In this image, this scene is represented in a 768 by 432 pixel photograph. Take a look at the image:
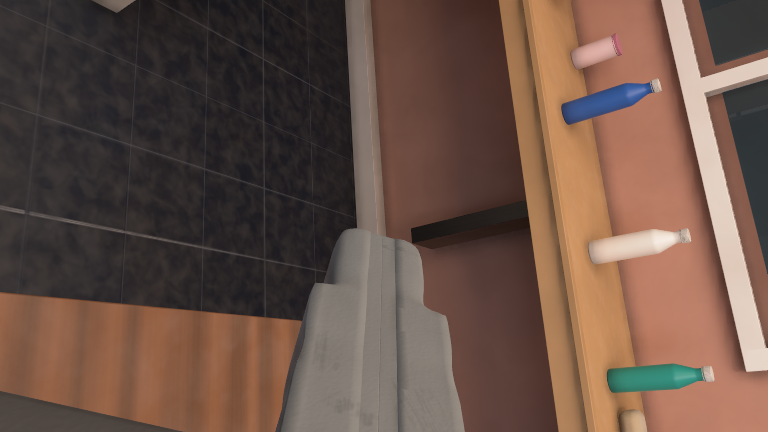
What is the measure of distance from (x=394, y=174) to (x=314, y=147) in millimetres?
308

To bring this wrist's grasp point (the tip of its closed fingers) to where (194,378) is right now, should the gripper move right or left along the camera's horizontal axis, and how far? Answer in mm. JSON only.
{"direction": "left", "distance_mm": 164}

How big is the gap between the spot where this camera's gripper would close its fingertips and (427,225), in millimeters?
1744

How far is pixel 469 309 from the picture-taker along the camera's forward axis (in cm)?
190.4

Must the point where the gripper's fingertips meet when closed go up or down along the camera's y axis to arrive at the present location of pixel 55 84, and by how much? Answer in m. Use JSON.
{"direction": "up", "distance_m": 0.305}

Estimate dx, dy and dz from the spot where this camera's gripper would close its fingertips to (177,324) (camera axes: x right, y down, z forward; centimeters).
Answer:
(-17.8, 8.2, 38.3)

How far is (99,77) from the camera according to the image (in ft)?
4.743

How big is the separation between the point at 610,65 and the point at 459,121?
508mm

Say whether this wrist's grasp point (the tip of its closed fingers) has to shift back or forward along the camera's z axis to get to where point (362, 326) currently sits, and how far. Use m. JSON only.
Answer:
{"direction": "back", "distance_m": 0.043}

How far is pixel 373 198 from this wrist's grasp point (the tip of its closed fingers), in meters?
2.003

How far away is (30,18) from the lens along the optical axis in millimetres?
1336

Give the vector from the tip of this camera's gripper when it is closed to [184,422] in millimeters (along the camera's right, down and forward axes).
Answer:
(-167, 163, 368)

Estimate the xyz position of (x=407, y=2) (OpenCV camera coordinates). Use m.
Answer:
(0.089, -0.811, 2.314)

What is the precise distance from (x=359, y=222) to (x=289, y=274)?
418 millimetres

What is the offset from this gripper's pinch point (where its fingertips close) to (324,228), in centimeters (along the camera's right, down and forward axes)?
(-19.4, 2.8, 186.7)

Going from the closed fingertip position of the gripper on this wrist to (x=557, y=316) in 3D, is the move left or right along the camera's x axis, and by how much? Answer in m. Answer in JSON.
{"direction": "right", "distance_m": 0.372}

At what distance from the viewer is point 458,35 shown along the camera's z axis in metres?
2.143

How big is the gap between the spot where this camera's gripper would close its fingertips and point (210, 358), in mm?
449

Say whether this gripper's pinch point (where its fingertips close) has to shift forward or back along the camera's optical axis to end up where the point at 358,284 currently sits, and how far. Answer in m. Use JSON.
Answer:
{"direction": "back", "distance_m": 0.030}

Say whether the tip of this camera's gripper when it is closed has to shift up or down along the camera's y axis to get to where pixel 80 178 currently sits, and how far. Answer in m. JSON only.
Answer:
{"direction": "up", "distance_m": 0.096}
